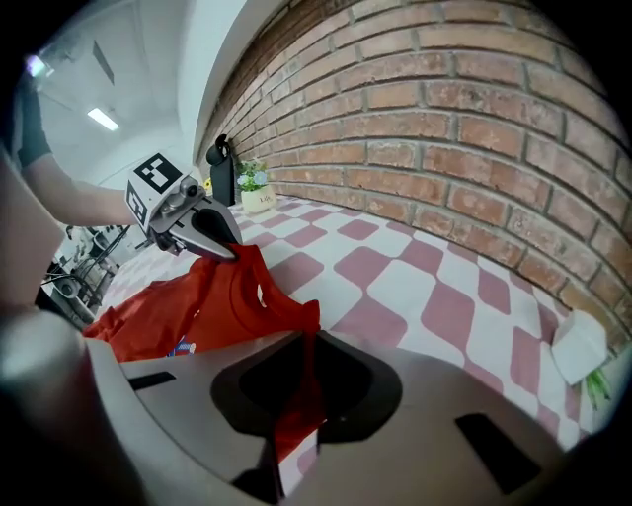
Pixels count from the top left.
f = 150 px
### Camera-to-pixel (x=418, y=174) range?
23.1 cm

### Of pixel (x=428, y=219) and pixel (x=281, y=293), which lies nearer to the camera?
pixel (x=281, y=293)

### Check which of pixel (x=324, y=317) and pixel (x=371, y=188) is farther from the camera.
pixel (x=371, y=188)

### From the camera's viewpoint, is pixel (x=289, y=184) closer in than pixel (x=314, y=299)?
nope

